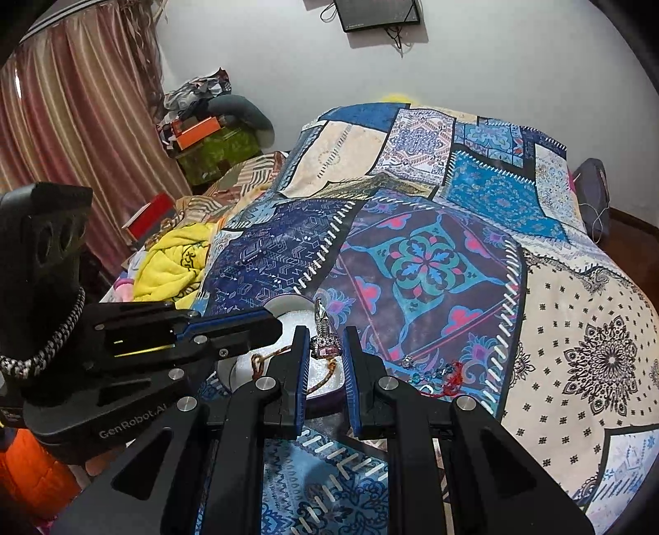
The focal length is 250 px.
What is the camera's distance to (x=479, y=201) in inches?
15.68

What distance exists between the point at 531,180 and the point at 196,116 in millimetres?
1692

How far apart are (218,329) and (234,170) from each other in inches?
46.83

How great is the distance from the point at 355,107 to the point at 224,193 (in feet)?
2.180

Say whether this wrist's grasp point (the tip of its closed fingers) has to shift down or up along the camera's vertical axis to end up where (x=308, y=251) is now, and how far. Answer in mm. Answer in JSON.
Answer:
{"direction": "up", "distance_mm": 60}

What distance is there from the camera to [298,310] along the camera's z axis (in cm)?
21.7

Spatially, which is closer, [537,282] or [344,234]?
[537,282]

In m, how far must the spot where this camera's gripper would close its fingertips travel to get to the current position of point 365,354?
0.036

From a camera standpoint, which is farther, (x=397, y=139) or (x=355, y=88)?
(x=355, y=88)

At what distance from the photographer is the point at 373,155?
560 millimetres

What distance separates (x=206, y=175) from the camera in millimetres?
1515

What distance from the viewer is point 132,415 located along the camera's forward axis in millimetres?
63

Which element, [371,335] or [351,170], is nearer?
[371,335]

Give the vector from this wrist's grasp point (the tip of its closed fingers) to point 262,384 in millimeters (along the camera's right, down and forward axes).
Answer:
(-20, 0, -53)

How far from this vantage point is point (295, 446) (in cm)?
15.4

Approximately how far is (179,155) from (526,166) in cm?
185.4

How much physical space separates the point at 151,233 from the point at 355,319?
3.763 feet

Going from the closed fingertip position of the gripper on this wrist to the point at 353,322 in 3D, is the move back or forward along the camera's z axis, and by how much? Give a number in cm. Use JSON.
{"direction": "forward", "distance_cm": 9.5}

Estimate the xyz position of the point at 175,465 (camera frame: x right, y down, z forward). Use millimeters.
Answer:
(-35, 47, 41)

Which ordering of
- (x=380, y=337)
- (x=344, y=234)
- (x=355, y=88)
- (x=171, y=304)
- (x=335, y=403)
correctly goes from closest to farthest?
(x=171, y=304)
(x=335, y=403)
(x=380, y=337)
(x=344, y=234)
(x=355, y=88)

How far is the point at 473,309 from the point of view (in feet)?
0.636

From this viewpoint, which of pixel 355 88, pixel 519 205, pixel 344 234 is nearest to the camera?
pixel 344 234

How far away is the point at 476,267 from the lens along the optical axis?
21.3 cm

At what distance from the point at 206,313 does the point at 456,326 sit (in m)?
0.279

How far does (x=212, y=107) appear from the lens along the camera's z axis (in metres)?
1.236

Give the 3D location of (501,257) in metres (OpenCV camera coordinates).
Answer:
(0.185, -0.015, 0.213)

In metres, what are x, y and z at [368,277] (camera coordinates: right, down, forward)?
(0.047, 0.005, 0.248)
